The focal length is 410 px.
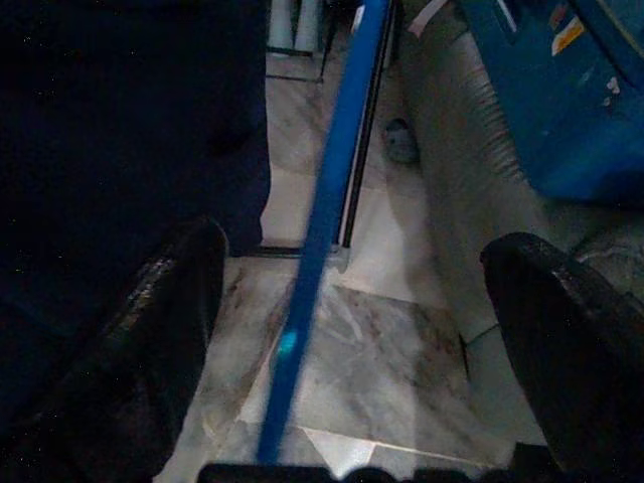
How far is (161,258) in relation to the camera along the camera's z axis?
0.076m

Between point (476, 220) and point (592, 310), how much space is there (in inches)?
22.26

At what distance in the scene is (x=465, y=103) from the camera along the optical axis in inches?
26.11

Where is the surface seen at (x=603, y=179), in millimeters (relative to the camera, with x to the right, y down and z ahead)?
(295, -60, 428)

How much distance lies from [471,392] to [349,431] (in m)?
0.229

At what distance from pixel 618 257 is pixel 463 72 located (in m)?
0.407

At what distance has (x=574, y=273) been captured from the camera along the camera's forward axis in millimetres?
74

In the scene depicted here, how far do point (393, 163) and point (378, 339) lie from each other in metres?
0.454

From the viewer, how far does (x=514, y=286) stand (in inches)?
3.46

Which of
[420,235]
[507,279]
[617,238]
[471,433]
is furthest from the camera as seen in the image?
[420,235]

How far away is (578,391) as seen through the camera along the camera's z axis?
0.068m

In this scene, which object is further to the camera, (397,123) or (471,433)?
(397,123)

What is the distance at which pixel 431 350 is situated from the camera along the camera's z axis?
0.784m

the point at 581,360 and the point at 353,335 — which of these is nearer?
the point at 581,360

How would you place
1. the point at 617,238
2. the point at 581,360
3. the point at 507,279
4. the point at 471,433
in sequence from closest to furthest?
the point at 581,360
the point at 507,279
the point at 617,238
the point at 471,433

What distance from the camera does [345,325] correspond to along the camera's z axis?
78.9 centimetres

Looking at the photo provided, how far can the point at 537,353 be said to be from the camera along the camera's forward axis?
79 millimetres

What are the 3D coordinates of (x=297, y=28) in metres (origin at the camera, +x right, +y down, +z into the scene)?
(-0.072, -0.593, 1.164)

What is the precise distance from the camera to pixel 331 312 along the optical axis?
800 millimetres

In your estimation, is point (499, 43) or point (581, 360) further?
point (499, 43)

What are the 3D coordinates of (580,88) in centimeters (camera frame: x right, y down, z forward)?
(26.5, -15.3, 42.0)

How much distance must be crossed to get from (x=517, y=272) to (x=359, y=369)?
0.704 metres

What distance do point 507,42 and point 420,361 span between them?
550 mm
